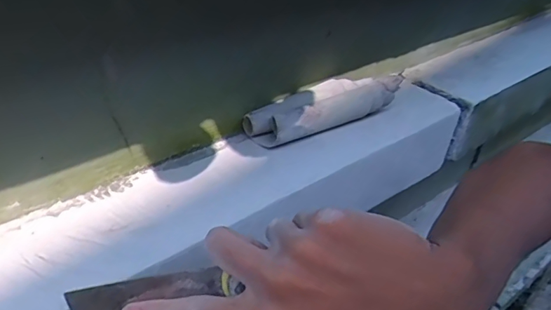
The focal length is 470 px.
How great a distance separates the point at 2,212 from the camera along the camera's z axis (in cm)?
30.7

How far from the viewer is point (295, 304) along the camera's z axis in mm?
237

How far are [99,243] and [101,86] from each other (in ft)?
0.33

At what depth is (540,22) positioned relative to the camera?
0.63 m

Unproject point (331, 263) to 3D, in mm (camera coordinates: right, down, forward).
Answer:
(29, 55, 241)

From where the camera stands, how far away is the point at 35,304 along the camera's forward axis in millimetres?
268

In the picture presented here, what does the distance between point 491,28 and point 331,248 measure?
0.45 metres

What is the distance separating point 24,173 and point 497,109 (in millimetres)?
455

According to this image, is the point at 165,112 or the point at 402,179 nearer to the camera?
the point at 165,112

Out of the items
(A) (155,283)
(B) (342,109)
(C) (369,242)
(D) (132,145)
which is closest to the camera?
(C) (369,242)

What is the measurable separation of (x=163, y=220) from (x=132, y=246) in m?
0.03

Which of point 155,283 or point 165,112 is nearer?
point 155,283

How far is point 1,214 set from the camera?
1.009 ft

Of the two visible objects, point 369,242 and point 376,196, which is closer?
point 369,242

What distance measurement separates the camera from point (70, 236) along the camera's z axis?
0.31m

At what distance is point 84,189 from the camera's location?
338 mm

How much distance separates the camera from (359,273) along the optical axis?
23.9 centimetres

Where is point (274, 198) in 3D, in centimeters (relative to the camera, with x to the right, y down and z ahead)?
(-0.1, 3.2, 34.9)

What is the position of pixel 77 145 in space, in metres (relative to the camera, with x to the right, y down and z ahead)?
(-0.133, -0.006, 0.317)

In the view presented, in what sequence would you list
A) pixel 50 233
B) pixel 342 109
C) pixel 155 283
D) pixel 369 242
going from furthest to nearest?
pixel 342 109
pixel 50 233
pixel 155 283
pixel 369 242

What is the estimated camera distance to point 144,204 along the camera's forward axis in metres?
0.34

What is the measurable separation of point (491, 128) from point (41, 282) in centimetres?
47.3

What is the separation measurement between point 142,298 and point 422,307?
154 mm
